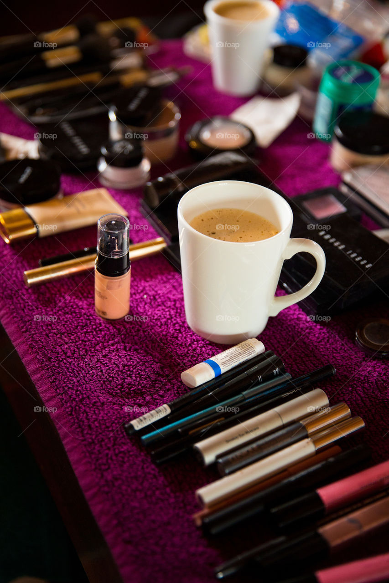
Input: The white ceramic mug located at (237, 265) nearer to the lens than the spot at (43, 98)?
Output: yes
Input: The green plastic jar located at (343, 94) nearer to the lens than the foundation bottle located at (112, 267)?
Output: no
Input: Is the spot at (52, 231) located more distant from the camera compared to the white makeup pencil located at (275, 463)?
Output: yes
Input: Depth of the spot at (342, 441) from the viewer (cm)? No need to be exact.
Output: 56 cm
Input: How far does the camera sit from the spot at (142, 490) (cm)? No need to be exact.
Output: 53 cm
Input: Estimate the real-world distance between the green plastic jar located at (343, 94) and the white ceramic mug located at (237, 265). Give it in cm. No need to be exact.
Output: 30 cm
